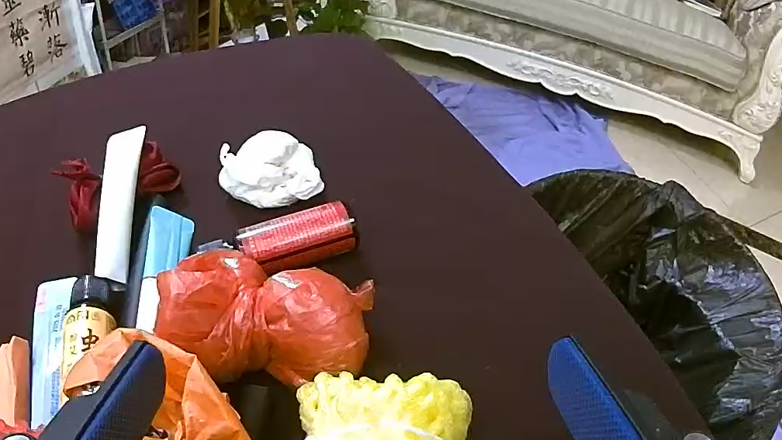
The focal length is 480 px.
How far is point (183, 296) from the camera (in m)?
0.15
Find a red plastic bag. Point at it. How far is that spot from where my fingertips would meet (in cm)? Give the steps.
Where the fingertips would meet: pixel (354, 340), depth: about 13.1 cm
Red plastic bag: pixel (295, 323), depth: about 15.4 cm
Ahead = object depth - fingertip depth = 15.4 - 13.1 = 2.3 cm
Right of the fingertips: about -2.0 cm
Down from the fingertips: about 0.1 cm
Straight-line distance = sqrt(ahead^2 + right^2 + down^2) = sqrt(2.3^2 + (-2.0)^2 + 0.1^2) = 3.0 cm
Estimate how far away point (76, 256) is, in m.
0.21
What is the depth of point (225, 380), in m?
0.15
